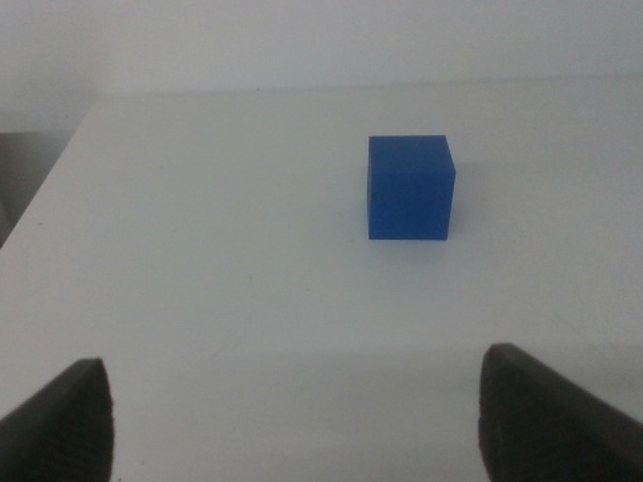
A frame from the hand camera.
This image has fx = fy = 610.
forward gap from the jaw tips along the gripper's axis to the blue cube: 24.7 centimetres
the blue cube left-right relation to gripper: right
